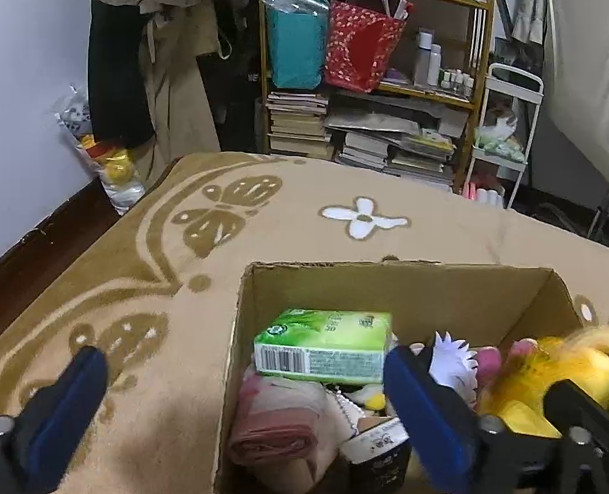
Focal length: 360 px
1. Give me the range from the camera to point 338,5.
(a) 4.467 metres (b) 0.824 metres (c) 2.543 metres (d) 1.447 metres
b
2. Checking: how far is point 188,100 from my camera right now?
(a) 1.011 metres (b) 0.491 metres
a
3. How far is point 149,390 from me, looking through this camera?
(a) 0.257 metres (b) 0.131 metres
a
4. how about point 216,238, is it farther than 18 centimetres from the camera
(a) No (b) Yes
b
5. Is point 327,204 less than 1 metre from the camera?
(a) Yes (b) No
a
